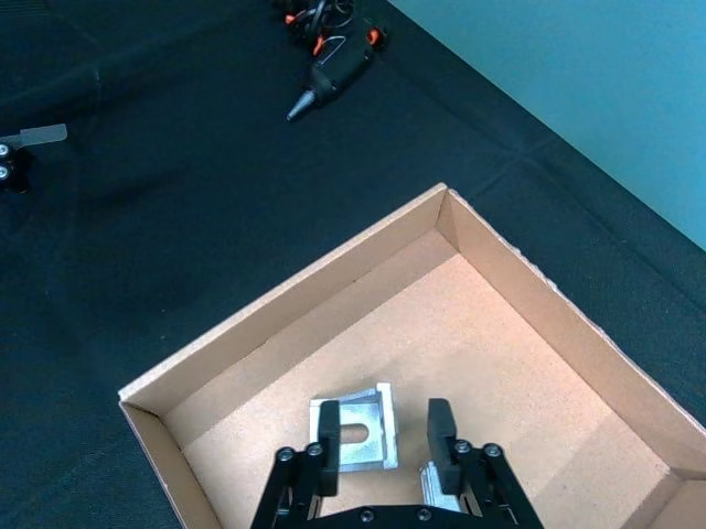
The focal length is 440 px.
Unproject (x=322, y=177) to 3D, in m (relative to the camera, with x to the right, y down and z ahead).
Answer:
(-0.020, -0.060, 0.299)

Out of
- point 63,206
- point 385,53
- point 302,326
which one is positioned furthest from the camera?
point 385,53

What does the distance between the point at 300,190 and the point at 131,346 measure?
0.462 ft

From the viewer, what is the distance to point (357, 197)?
29.2cm

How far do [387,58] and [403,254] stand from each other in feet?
0.600

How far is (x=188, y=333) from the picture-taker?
24.7 centimetres

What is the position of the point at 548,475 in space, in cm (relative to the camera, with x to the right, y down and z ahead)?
(9.8, 10.5, 21.5)

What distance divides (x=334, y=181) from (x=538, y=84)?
166 mm

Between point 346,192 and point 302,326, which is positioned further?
point 346,192

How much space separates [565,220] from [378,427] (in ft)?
0.596

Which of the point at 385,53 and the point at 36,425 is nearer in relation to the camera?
the point at 36,425

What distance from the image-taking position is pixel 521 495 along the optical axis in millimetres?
119

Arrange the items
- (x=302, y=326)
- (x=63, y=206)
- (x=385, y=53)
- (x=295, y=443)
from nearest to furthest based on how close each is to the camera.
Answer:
(x=295, y=443), (x=302, y=326), (x=63, y=206), (x=385, y=53)

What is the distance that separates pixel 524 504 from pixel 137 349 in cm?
21.0

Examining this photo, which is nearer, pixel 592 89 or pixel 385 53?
pixel 592 89

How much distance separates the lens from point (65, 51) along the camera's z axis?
351 millimetres

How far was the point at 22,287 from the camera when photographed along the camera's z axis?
25.7 centimetres

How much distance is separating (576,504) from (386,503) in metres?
0.093

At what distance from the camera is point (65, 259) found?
266 mm

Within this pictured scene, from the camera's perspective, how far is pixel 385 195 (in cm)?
29.3

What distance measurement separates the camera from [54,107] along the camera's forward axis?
12.70 inches

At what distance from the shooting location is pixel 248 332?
22.3 centimetres

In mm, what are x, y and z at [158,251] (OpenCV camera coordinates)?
(-121, -8, 270)
